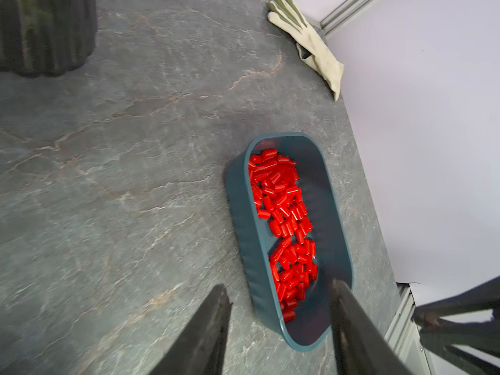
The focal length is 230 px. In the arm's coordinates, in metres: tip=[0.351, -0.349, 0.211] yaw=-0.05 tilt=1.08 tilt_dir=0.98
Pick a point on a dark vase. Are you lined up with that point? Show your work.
Dark vase: pixel (19, 10)
Spot straight below the gripper: (139, 281)
Offset right in the picture ≈ -0.125 m
Offset up in the picture ≈ 0.163 m
Picture right, in the arm's axes = (cos(yaw), sin(yaw)) = (cos(-0.05), sin(-0.05)) = (0.999, -0.050)
Picture up, in the arm's axes = (-sin(yaw), cos(yaw)) = (0.050, 0.999)
Move = offset right × picture right + offset up × picture up = -0.125 × (0.999, -0.050) + 0.163 × (0.050, 0.999) = (-0.117, 0.169) m
Goal = tip + move = (0.351, -0.349) + (-0.117, 0.169) = (0.234, -0.180) m
Distance to move = √((-0.117)² + 0.169²) = 0.206 m
Lined up (within 0.02 m)? 0.206 ≥ 0.02, so no
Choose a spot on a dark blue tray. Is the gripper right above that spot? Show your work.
Dark blue tray: pixel (301, 149)
Spot straight below the gripper: (139, 281)
Offset right in the picture ≈ 0.185 m
Offset up in the picture ≈ 0.173 m
Picture right, in the arm's axes = (cos(yaw), sin(yaw)) = (cos(-0.05), sin(-0.05)) = (0.999, -0.050)
Picture up, in the arm's axes = (-sin(yaw), cos(yaw)) = (0.050, 0.999)
Move = offset right × picture right + offset up × picture up = 0.185 × (0.999, -0.050) + 0.173 × (0.050, 0.999) = (0.193, 0.164) m
Goal = tip + move = (0.351, -0.349) + (0.193, 0.164) = (0.544, -0.185) m
Distance to move = √(0.193² + 0.164²) = 0.253 m
Lined up (within 0.02 m)? 0.253 ≥ 0.02, so no
